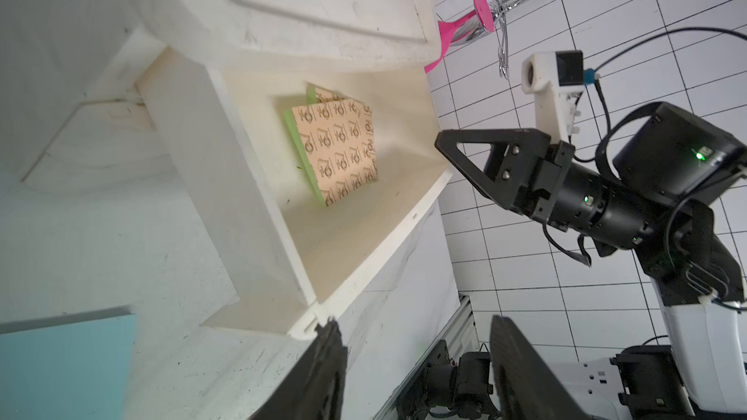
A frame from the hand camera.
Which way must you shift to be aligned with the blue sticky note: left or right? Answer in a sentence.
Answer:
Pretty sure it's left.
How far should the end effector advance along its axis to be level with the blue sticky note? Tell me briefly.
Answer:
Approximately 6.2 centimetres.
